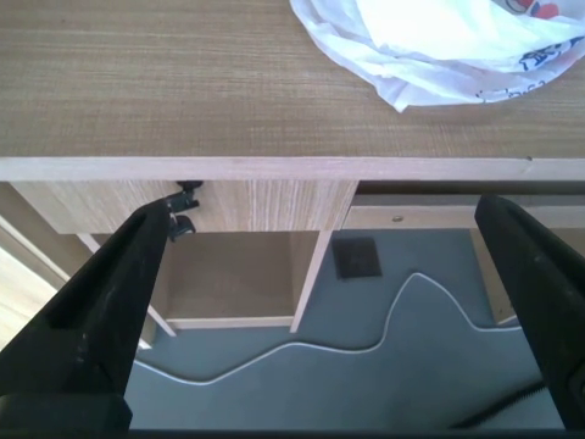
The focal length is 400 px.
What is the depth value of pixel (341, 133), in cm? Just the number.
30.0
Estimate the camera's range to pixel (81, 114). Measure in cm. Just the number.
28.6
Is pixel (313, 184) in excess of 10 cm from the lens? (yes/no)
yes
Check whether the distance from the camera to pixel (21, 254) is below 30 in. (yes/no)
yes
